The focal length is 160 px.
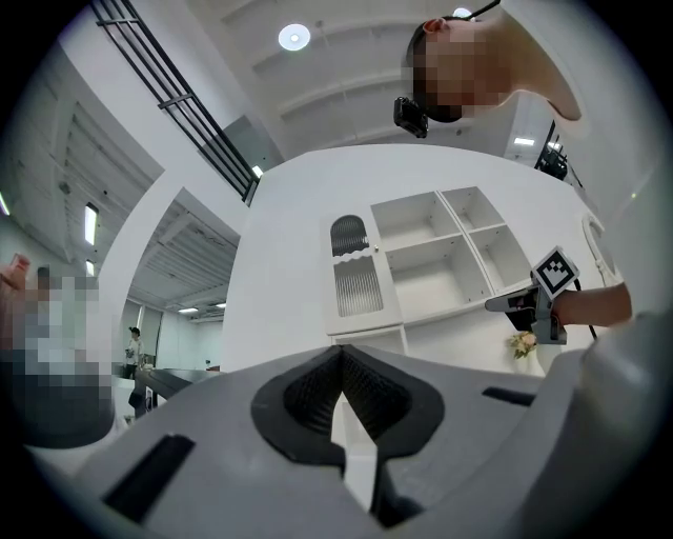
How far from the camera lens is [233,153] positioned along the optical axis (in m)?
1.78

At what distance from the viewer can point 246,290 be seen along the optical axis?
121.7 centimetres

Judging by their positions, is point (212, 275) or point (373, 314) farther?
point (212, 275)

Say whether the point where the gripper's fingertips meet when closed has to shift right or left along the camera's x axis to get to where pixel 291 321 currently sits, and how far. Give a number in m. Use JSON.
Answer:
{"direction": "left", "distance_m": 0.302}

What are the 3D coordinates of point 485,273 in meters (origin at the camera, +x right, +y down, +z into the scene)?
(0.623, 0.020, 0.530)

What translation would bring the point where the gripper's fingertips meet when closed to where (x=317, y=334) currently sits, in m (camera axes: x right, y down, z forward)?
(-0.130, 0.330, 0.770)

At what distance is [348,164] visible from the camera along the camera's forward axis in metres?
1.58

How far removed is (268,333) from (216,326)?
5.44 m

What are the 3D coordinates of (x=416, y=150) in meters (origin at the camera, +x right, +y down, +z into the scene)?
(0.862, -1.295, 1.394)

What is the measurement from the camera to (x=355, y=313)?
0.62 metres

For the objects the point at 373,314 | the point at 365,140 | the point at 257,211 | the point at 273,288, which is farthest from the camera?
the point at 365,140

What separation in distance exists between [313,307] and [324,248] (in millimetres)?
385

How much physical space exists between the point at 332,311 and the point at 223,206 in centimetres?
161.1

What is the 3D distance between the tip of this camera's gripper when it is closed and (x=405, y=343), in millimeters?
535

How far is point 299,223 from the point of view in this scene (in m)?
1.35

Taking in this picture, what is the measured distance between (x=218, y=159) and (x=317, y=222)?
5.964 ft

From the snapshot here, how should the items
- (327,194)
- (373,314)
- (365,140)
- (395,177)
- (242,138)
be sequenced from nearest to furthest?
(373,314) → (395,177) → (327,194) → (242,138) → (365,140)

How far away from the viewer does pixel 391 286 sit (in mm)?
615

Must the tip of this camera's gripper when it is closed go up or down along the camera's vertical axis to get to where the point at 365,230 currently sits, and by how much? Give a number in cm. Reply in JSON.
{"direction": "up", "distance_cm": 24.6}

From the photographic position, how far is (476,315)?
0.68 metres

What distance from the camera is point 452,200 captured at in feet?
2.69

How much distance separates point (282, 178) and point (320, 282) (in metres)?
1.71

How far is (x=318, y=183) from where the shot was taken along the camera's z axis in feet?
5.13

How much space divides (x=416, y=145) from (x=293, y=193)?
59.41 inches

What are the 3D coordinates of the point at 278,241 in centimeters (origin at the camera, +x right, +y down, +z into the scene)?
(-52.5, -23.6, 133.4)

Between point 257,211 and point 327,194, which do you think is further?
point 257,211

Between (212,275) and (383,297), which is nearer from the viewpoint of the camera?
(383,297)
